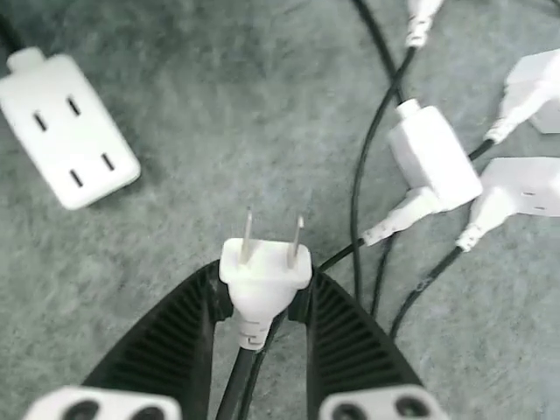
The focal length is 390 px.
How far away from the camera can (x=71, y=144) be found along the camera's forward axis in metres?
0.141

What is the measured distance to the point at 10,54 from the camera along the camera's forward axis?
14.9cm

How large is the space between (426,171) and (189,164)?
0.110 meters

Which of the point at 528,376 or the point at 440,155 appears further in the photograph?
the point at 528,376

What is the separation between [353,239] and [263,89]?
8.7 centimetres

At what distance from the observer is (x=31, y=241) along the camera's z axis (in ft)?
0.523

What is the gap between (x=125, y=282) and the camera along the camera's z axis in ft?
0.566

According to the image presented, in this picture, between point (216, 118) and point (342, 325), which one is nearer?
point (342, 325)

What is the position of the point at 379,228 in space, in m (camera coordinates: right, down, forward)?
(0.045, 0.009, 0.194)

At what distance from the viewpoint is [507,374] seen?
25.9 cm

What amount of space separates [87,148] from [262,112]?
0.251 ft

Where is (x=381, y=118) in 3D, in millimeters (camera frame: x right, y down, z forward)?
(49, -47, 205)

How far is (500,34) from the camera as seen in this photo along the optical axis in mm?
225

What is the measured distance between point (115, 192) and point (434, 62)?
174 mm

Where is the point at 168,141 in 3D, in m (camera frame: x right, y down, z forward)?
(-0.052, -0.030, 0.172)

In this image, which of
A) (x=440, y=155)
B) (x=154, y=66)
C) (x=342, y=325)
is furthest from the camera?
(x=440, y=155)

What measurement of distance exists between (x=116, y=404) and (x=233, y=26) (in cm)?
15.5

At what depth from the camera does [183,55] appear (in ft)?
0.556

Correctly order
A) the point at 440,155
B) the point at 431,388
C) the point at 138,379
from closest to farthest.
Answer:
the point at 138,379 → the point at 440,155 → the point at 431,388

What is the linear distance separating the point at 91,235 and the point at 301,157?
0.327 feet

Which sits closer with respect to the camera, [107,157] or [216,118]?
[107,157]

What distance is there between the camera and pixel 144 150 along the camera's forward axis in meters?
0.169

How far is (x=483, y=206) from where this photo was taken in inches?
8.90
